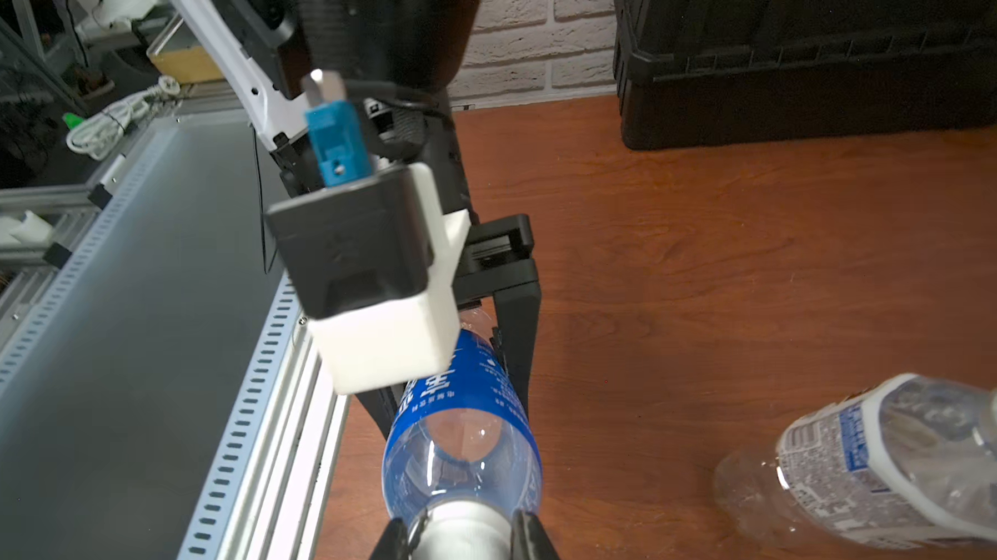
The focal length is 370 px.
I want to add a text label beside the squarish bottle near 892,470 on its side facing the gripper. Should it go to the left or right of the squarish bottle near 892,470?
Left

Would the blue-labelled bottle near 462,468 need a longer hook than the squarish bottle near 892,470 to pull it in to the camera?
No

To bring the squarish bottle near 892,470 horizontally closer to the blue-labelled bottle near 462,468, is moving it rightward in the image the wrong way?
Yes

